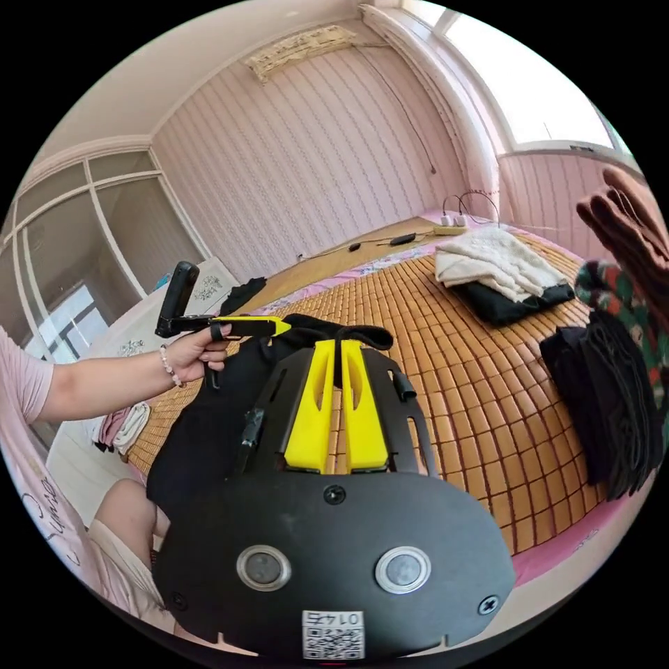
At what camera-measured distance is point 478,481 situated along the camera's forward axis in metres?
0.15

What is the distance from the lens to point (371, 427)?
0.223 feet

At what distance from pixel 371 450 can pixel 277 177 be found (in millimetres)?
1913

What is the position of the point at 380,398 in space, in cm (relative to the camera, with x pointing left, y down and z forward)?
(-1.9, 2.4, 7.9)

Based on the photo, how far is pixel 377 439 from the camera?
64 mm

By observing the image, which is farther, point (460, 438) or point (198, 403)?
point (198, 403)

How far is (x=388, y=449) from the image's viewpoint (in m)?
0.06

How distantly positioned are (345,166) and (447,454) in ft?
6.08

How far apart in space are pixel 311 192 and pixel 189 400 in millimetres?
1685

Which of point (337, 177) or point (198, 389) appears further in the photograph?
point (337, 177)

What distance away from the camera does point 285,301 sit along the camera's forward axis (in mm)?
855

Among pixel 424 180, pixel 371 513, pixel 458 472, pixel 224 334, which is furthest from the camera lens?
pixel 424 180

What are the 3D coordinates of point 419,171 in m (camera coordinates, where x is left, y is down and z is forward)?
(-0.717, -1.423, 1.196)

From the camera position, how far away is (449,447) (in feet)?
0.63

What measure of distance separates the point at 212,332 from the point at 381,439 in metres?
0.28

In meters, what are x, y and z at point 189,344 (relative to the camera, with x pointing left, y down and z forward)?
(0.220, 0.006, 0.248)

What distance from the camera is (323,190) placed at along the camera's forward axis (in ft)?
4.44

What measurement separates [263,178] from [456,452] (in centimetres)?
199.6

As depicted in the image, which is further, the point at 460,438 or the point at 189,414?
the point at 189,414

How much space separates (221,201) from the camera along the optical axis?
1337 mm

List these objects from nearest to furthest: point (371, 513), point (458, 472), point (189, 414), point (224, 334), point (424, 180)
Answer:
point (371, 513)
point (458, 472)
point (224, 334)
point (189, 414)
point (424, 180)

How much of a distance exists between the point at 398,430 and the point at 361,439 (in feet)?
0.05

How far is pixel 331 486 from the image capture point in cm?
4.6
